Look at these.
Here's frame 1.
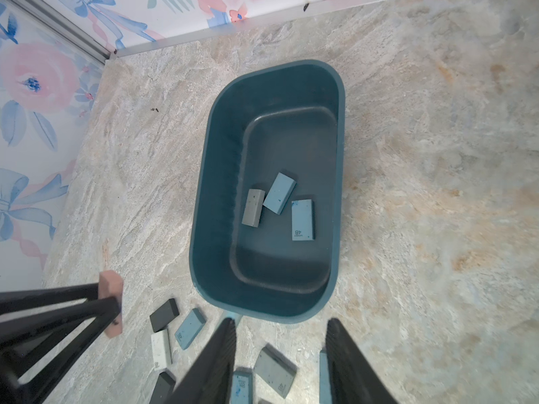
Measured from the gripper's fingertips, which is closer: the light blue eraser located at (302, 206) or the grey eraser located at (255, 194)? light blue eraser
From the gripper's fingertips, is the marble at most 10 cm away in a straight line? No
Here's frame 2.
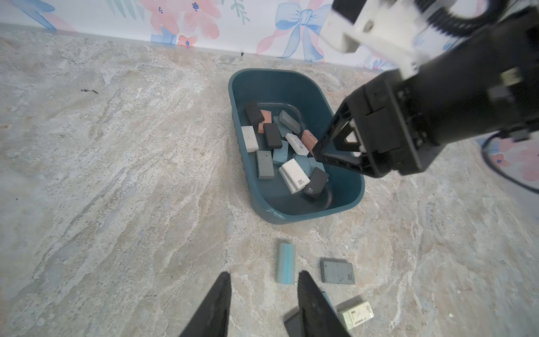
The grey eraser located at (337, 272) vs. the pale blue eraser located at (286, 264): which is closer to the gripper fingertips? pale blue eraser
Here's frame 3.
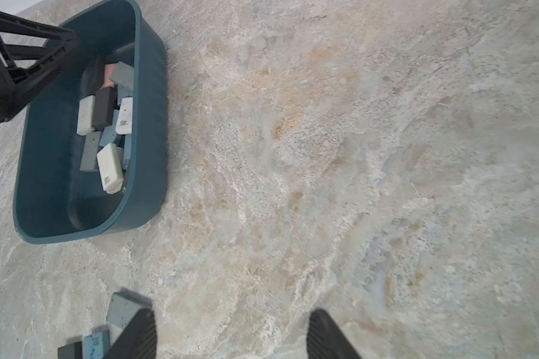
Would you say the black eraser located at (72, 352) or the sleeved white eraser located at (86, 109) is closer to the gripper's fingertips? black eraser
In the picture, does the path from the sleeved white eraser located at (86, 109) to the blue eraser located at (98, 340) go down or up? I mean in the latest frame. down
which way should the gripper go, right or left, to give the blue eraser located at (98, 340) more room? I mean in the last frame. right
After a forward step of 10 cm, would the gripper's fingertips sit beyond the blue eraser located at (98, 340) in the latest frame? No
